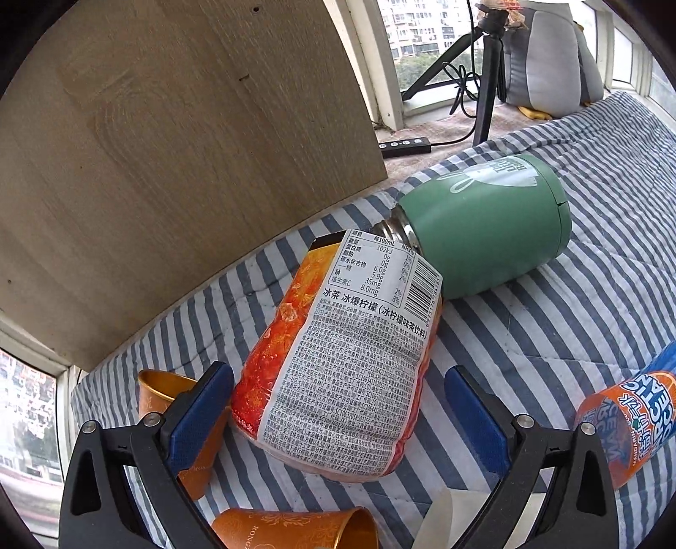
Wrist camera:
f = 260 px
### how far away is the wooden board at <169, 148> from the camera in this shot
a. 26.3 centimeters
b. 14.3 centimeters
b. 14.3 centimeters

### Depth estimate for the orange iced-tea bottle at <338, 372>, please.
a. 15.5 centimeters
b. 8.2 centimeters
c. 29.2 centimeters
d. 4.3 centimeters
b. 8.2 centimeters

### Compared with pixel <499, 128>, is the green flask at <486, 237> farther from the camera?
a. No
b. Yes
a. No

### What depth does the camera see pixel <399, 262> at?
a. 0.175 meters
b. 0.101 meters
b. 0.101 meters

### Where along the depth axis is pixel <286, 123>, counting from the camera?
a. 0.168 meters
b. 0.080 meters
a. 0.168 meters

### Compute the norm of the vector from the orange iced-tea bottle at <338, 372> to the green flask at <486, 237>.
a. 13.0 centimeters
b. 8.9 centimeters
b. 8.9 centimeters

